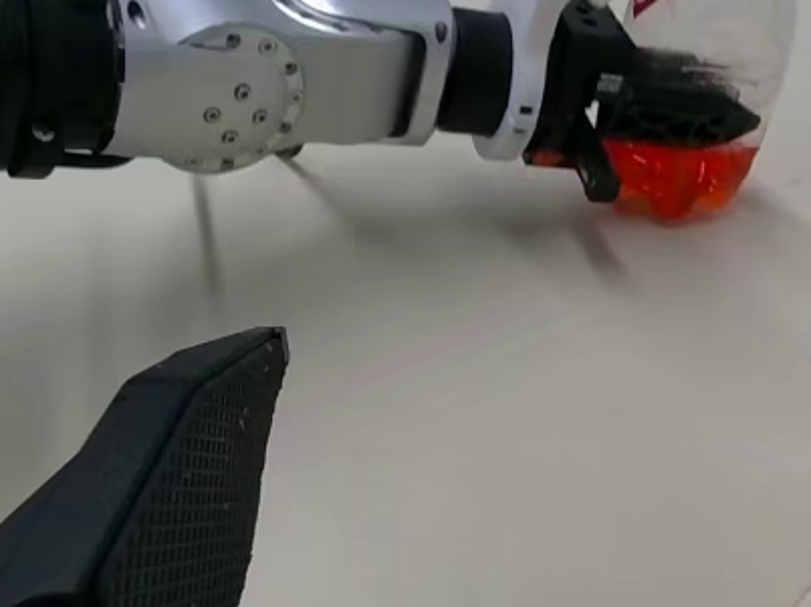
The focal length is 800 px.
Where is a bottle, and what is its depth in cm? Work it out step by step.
Pixel: (715, 3)
Opposite edges: (629, 16), (789, 48)
Size in pixels = √((789 − 629)² + (48 − 16)²) = 163 px
Actual size ≈ 6.5 cm
Distance = focal length × actual size ÷ size in pixels = 800 × 6.5 ÷ 163 = 31.9 cm
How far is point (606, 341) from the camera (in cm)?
30.5
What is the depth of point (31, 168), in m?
0.251
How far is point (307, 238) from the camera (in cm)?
34.2
